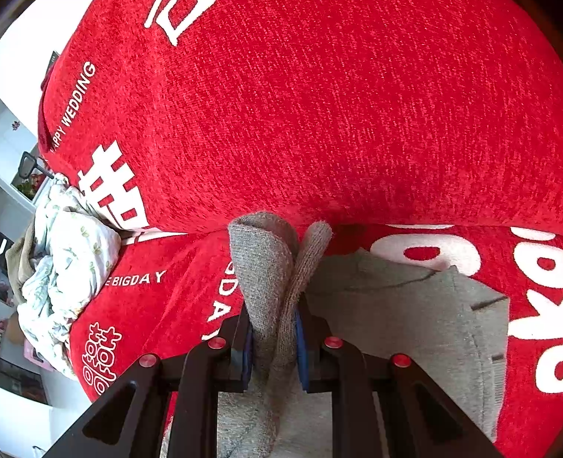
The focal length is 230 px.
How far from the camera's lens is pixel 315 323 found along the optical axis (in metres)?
0.090

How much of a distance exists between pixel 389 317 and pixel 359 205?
0.373ft

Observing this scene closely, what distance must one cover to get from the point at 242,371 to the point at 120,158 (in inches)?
17.07

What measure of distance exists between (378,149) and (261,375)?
0.172 m

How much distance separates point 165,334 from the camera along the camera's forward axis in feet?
0.998

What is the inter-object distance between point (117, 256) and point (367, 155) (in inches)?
23.97

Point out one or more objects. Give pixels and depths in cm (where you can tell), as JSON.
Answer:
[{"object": "garment", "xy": [408, 322], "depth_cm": 17.7}, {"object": "crumpled white patterned cloth", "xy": [68, 263]}]

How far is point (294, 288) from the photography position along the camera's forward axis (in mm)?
109

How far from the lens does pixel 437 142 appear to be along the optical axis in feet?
0.446

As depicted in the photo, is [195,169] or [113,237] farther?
[113,237]

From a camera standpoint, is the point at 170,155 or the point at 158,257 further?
the point at 158,257

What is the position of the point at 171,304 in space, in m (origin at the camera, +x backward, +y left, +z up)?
(-0.351, 0.192, -0.130)

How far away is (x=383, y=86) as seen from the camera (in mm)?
128

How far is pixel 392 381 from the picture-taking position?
0.059m

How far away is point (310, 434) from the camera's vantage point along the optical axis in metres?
0.144

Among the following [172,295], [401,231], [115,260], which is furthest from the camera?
[115,260]

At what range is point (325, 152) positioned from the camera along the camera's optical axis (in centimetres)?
18.2

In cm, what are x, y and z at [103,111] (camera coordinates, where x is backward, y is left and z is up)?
(-28.0, 32.2, 22.4)
